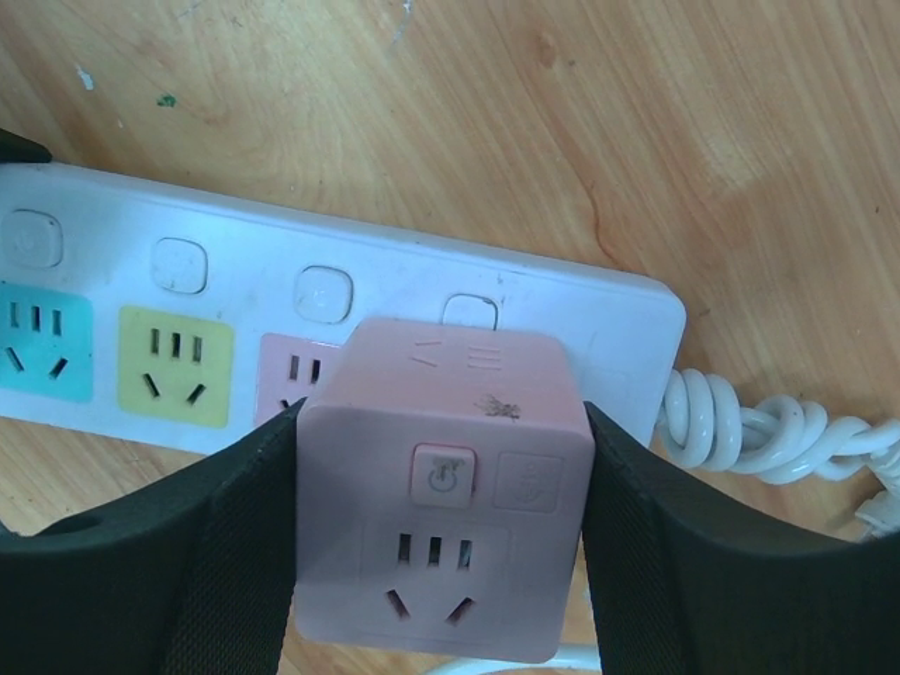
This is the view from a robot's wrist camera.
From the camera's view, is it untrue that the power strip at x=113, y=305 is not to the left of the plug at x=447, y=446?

Yes

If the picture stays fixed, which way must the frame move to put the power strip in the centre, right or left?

Left

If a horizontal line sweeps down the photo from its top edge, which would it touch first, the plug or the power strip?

The power strip

